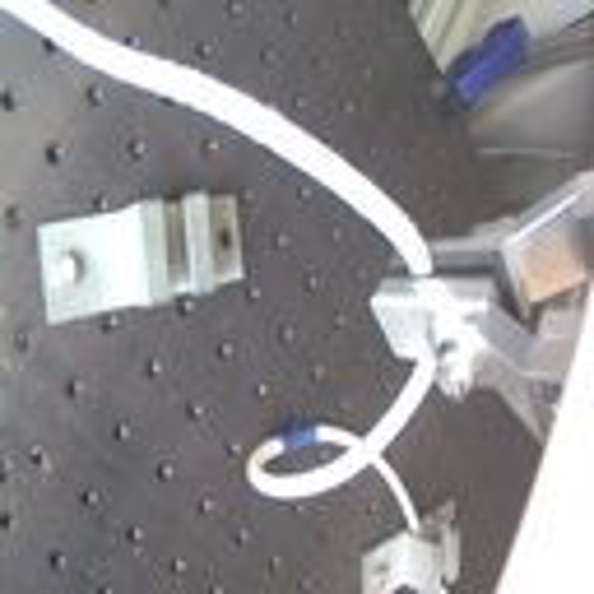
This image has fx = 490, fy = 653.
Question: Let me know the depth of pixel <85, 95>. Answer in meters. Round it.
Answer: I'd estimate 0.18 meters.

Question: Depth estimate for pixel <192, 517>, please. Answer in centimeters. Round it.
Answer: Close to 21 centimeters.

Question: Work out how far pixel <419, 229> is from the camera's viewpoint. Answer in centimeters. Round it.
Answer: It's about 31 centimeters away.

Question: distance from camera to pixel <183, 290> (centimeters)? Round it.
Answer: The depth is 21 centimeters.

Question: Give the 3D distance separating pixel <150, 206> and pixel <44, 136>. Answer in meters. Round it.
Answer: Just about 0.05 meters.

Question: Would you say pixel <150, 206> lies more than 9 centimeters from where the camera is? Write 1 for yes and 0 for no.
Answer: 1

